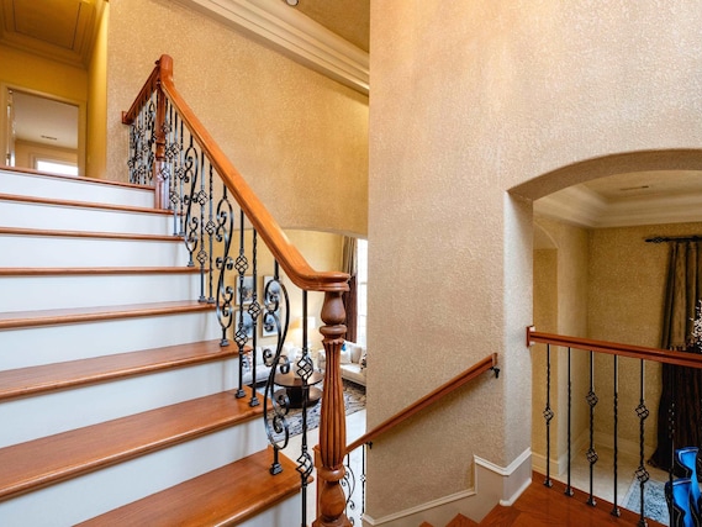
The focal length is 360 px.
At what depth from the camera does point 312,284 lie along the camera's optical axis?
106cm

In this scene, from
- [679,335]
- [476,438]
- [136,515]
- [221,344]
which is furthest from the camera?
[679,335]

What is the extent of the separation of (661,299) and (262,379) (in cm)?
661

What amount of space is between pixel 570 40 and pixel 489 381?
1962 millimetres

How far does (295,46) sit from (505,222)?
3.41 m

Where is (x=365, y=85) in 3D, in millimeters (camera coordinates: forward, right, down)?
(4804, 208, -2389)

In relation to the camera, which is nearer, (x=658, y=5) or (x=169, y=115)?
(x=658, y=5)

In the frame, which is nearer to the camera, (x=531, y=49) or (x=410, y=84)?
(x=531, y=49)

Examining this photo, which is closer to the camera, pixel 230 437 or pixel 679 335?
pixel 230 437

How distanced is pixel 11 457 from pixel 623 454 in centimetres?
634

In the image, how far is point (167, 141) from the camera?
2679 millimetres

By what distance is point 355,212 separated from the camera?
4.81 meters

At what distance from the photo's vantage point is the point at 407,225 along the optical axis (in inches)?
106

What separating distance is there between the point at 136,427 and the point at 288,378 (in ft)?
13.4

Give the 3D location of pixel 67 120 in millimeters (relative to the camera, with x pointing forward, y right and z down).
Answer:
(6236, -4800, -2428)

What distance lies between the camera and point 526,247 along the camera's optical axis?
227 cm

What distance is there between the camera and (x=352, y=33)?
4.35 metres

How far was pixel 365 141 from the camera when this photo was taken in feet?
16.4

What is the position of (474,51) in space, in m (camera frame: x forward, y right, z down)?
(2.28, 0.80, -1.37)

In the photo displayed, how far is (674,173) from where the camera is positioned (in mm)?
3201

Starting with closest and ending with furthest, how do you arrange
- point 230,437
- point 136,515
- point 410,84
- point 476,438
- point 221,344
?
point 136,515
point 230,437
point 221,344
point 476,438
point 410,84

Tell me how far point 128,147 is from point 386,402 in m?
3.26

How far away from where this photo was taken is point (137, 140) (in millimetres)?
3189
